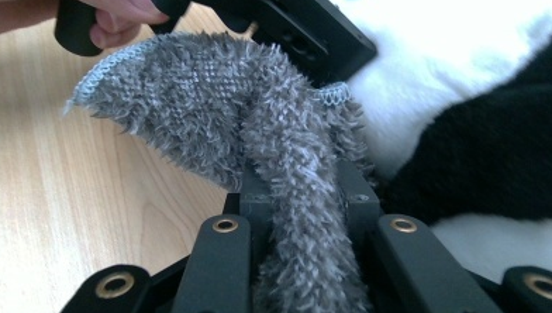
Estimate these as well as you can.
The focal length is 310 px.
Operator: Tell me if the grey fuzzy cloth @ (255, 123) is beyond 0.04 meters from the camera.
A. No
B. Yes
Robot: B.
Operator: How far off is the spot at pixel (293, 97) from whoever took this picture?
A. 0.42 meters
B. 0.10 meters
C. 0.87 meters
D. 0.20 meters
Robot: B.
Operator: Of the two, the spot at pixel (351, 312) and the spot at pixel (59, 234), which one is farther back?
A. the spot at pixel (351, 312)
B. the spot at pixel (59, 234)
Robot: B.
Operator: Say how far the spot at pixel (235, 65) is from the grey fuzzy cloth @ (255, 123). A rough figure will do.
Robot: 0.03 meters.
